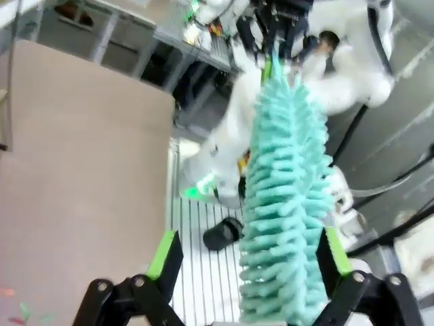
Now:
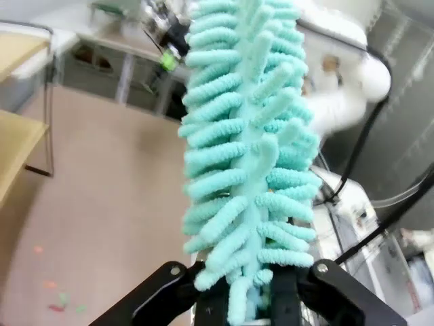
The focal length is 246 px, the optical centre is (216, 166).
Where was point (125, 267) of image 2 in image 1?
[95, 267]
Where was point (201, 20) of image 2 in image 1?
moved
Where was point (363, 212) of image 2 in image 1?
[341, 198]
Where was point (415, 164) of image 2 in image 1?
[392, 155]
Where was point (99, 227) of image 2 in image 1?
[63, 216]
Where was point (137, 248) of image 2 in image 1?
[109, 243]
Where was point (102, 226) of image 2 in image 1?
[67, 215]
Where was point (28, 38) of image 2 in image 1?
out of view
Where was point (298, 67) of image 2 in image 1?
moved
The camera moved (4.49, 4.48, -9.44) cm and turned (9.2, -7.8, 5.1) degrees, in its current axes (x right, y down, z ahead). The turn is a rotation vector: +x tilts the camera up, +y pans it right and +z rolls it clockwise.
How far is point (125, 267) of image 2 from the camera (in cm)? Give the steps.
Same point in image 1: (95, 267)
Lens distortion: too large to triangulate
Depth by eye ≈ 46.4 cm
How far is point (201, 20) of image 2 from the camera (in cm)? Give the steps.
Same point in image 1: it moved, so can't triangulate
Depth by eye ≈ 12.6 cm
